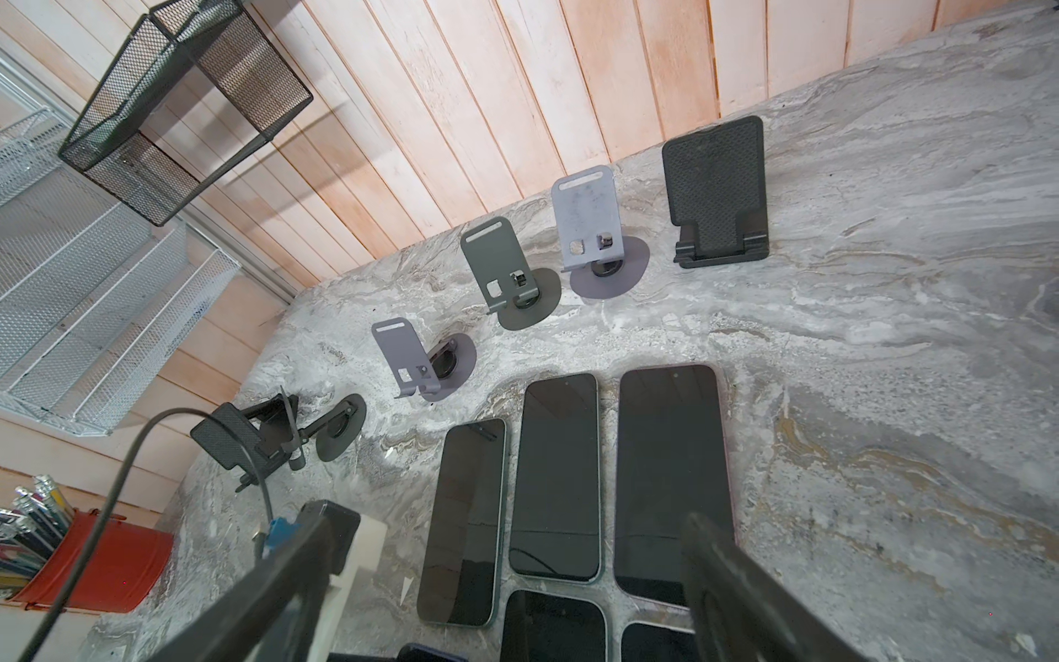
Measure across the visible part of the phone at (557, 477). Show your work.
Actual span ≈ 7.0 cm
Edge pixels: (516, 476), (599, 478)
Apparent span = sqrt((599 - 516)^2 + (478 - 476)^2) = 83 px
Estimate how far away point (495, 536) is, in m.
0.295
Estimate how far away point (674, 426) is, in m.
0.269
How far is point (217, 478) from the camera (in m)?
0.576
